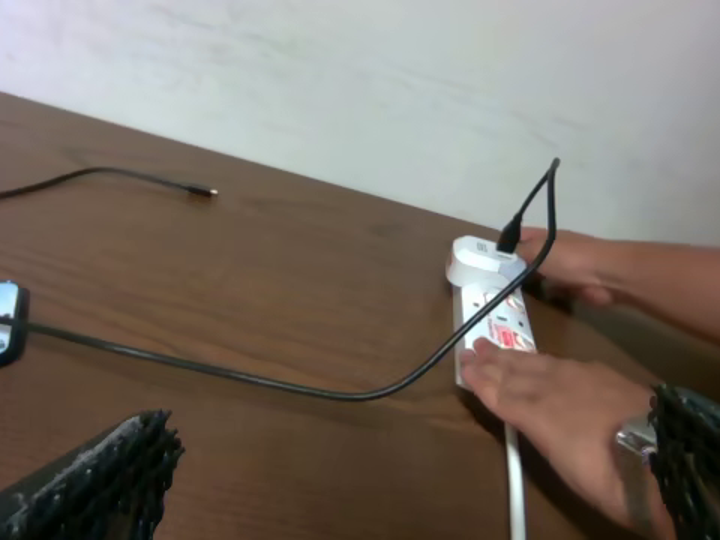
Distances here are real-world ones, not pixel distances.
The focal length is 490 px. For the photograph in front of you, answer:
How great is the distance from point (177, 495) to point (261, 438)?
52mm

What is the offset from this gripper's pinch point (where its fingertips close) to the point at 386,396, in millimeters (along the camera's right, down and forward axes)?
(11, 51, 234)

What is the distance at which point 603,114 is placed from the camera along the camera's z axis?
537 millimetres

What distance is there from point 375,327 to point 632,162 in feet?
1.31

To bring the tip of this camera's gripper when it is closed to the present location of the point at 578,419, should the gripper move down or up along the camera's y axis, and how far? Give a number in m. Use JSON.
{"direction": "down", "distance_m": 0.047}

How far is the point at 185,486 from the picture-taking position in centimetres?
25.0

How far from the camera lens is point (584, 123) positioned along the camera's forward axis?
54.5cm

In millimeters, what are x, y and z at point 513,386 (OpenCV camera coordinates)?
(96, 73, 298)

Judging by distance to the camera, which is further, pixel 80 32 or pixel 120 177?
pixel 80 32

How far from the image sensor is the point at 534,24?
50.1cm

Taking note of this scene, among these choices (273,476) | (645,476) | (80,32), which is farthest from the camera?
(80,32)

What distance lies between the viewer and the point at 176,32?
1.793 feet

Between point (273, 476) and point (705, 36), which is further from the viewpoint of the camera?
point (705, 36)

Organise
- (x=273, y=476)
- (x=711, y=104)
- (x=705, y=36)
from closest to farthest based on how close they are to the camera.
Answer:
(x=273, y=476), (x=705, y=36), (x=711, y=104)

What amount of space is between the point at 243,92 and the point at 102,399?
400 mm

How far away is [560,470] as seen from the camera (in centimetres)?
25.5

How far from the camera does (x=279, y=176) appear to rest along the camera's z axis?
1.946ft

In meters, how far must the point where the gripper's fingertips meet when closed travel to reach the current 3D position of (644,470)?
0.19

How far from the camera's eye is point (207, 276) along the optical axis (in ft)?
1.30

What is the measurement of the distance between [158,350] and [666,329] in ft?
1.63

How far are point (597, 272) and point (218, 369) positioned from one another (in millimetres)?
317

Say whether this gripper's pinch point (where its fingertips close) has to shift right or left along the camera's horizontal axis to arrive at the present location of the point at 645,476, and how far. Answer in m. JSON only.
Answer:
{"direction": "right", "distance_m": 0.130}

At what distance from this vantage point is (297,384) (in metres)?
0.32

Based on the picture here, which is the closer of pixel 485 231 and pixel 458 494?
pixel 458 494

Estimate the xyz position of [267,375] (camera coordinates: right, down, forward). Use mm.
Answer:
(-59, 69, 323)

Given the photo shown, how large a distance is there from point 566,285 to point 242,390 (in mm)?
310

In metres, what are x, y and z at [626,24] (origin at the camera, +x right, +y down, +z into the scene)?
(0.283, -0.261, 0.492)
